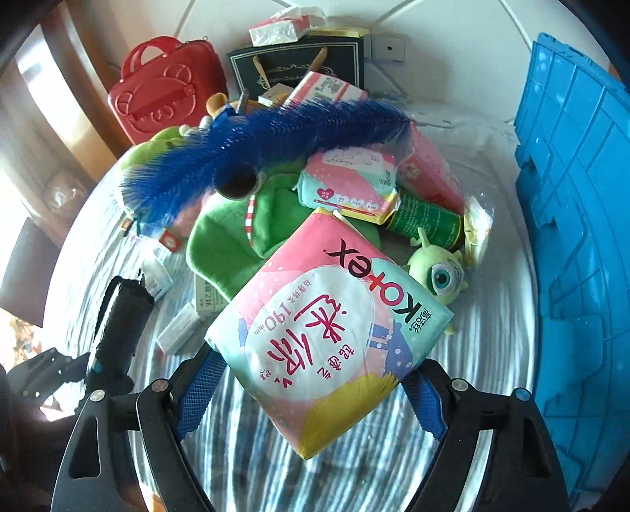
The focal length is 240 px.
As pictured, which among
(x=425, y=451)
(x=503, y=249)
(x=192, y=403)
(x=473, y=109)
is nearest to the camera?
(x=192, y=403)

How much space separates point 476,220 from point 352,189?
144 mm

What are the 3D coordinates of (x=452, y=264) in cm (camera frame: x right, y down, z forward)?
(14.1, -0.3, 21.7)

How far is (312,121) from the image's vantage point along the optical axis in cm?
19.5

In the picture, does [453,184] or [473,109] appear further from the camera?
[473,109]

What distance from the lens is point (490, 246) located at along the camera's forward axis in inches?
10.68

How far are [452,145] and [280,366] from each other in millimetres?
483

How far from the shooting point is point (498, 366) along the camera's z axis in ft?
0.68

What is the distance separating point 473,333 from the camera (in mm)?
232

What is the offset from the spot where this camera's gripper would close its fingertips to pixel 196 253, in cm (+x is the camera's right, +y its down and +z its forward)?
(-11.1, -4.9, 8.2)

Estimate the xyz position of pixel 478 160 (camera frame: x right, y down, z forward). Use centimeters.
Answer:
(31.4, -20.3, 34.8)

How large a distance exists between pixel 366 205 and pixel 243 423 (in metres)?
0.26

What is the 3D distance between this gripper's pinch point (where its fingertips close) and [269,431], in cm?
18.0

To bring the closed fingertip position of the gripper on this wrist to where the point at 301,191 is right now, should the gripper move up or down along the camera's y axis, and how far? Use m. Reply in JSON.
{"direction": "up", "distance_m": 0.103}

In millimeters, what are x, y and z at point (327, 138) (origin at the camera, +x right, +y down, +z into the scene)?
(13, -121, 206)

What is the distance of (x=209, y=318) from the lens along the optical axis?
0.27 meters

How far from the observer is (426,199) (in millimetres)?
256

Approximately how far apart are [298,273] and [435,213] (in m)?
0.21

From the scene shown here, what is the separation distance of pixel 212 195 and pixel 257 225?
6.6 cm

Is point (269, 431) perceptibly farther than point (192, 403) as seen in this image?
Yes

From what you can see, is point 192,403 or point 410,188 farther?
point 410,188

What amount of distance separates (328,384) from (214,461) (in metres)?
0.24

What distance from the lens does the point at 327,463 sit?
20.0 centimetres

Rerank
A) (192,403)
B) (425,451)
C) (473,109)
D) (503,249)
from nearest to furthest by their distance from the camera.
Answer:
(192,403) < (425,451) < (503,249) < (473,109)

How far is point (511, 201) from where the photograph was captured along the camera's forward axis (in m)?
0.30

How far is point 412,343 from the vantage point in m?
0.08

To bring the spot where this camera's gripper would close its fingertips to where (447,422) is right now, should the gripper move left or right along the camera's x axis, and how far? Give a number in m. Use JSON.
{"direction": "right", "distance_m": 0.042}
